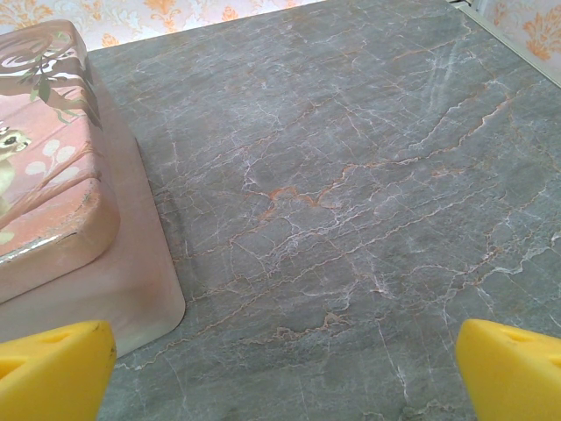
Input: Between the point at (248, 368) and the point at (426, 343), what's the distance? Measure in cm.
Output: Around 7.7 cm.
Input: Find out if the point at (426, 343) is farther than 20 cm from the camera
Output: No
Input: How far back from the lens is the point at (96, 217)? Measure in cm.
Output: The point at (96, 217) sits about 10.4 cm away.
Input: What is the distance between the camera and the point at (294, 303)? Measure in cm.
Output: Roughly 16.4 cm from the viewpoint.
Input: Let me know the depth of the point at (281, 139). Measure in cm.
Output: Around 23.9 cm.
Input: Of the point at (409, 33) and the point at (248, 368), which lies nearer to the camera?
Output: The point at (248, 368) is nearer.
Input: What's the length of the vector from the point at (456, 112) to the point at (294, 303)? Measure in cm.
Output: Somewhere around 17.4 cm.
